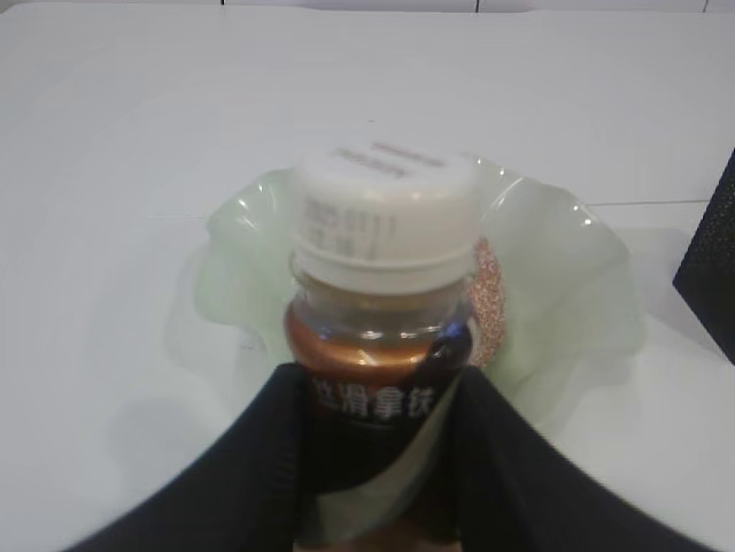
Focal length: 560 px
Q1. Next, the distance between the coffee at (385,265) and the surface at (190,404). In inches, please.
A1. Around 8.5 inches, point to point.

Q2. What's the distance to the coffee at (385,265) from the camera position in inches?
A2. That's 3.3 inches.

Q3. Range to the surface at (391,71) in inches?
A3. The camera is 26.1 inches from the surface at (391,71).

